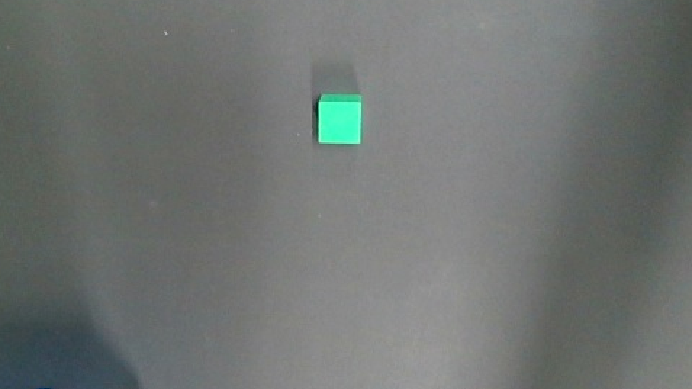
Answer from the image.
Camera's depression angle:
70 degrees
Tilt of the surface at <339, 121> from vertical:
89 degrees
